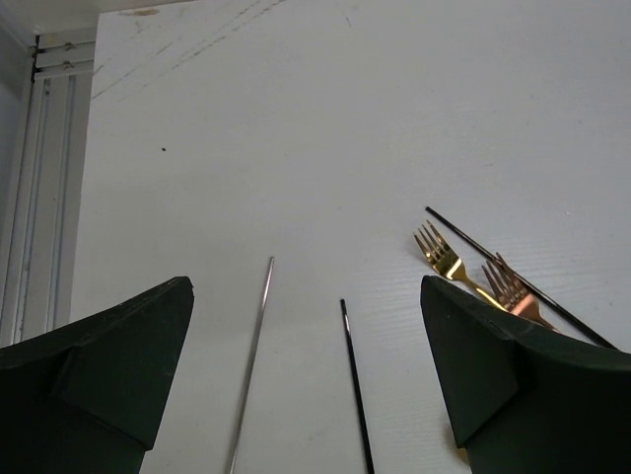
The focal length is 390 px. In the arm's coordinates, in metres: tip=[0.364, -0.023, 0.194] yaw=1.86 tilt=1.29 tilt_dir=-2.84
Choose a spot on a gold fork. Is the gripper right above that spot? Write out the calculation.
Gold fork: at (437, 251)
Spot straight below the gripper: (321, 349)
Error right in the picture ≈ 0.102 m
Error up in the picture ≈ 0.080 m
Picture right, in the arm's axes = (cos(yaw), sin(yaw)) = (cos(1.86), sin(1.86)) = (-0.285, 0.958)
Picture up, in the arm's axes = (-sin(yaw), cos(yaw)) = (-0.958, -0.285)
Move = error right * picture right + error up * picture up = 0.102 * (-0.285, 0.958) + 0.080 * (-0.958, -0.285) = (-0.106, 0.075) m
New position = tip + move = (0.364, -0.023) + (-0.106, 0.075) = (0.258, 0.052) m
Length of the move = sqrt((-0.106)^2 + 0.075^2) = 0.130 m
Lined up (within 0.02 m)? 0.130 >= 0.02, so no
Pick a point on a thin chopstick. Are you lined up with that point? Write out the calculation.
Thin chopstick: at (270, 267)
Spot straight below the gripper: (321, 349)
Error right in the picture ≈ -0.044 m
Error up in the picture ≈ 0.070 m
Picture right, in the arm's axes = (cos(yaw), sin(yaw)) = (cos(1.86), sin(1.86)) = (-0.285, 0.958)
Picture up, in the arm's axes = (-sin(yaw), cos(yaw)) = (-0.958, -0.285)
Move = error right * picture right + error up * picture up = -0.044 * (-0.285, 0.958) + 0.070 * (-0.958, -0.285) = (-0.055, -0.062) m
New position = tip + move = (0.364, -0.023) + (-0.055, -0.062) = (0.309, -0.085) m
Length of the move = sqrt((-0.055)^2 + (-0.062)^2) = 0.083 m
Lined up (within 0.02 m)? 0.083 >= 0.02, so no
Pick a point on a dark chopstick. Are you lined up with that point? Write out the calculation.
Dark chopstick: at (562, 311)
Spot straight below the gripper: (321, 349)
Error right in the picture ≈ 0.201 m
Error up in the picture ≈ 0.027 m
Picture right, in the arm's axes = (cos(yaw), sin(yaw)) = (cos(1.86), sin(1.86)) = (-0.285, 0.958)
Picture up, in the arm's axes = (-sin(yaw), cos(yaw)) = (-0.958, -0.285)
Move = error right * picture right + error up * picture up = 0.201 * (-0.285, 0.958) + 0.027 * (-0.958, -0.285) = (-0.083, 0.185) m
New position = tip + move = (0.364, -0.023) + (-0.083, 0.185) = (0.281, 0.162) m
Length of the move = sqrt((-0.083)^2 + 0.185^2) = 0.203 m
Lined up (within 0.02 m)? 0.203 >= 0.02, so no
